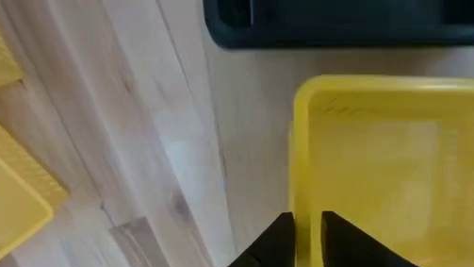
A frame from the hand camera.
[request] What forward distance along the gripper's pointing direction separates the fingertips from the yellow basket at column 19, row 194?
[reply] 16.8 centimeters
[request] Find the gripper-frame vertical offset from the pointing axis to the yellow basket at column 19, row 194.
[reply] 6.3 centimeters down
